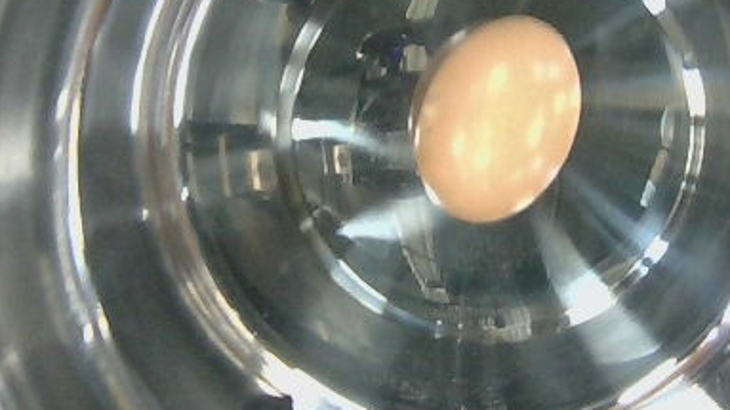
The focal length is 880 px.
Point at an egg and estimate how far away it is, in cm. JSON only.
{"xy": [500, 100], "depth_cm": 24.4}
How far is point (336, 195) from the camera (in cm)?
26.1
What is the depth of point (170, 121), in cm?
22.6
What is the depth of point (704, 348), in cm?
27.1
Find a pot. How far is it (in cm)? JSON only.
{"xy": [635, 376], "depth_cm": 27.1}
